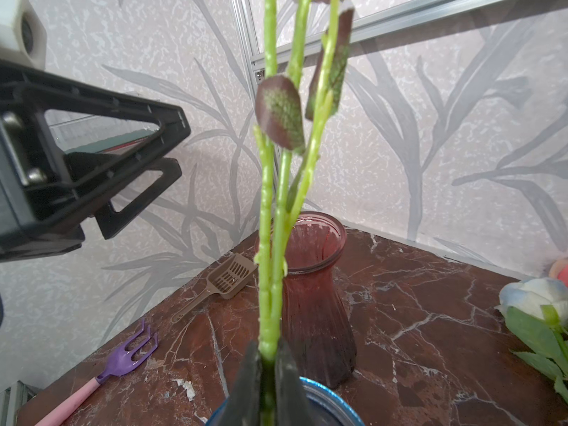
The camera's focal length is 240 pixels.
[request] Is the spot at (59, 189) at a shallower depth than the spot at (123, 252)?
[reply] Yes.
[request] Depth check: which is nearer the camera, the spot at (451, 248) or the spot at (314, 251)?
[reply] spot at (314, 251)
[request] The spot at (493, 232) — depth in millimeters?
[reply] 458
[request] Roughly how far is the spot at (195, 346) from the spot at (314, 251) in the actual scene in millimeters?
[reply] 294
[request] What is the depth value of the spot at (195, 346) in millimeters?
[reply] 422
[request] Estimate how far from the lens the spot at (469, 200) is. Report lengths in millimeters.
[reply] 461
[request] what's the real distance the spot at (469, 200) to the spot at (493, 232)
Report lengths in millimeters.
[reply] 66
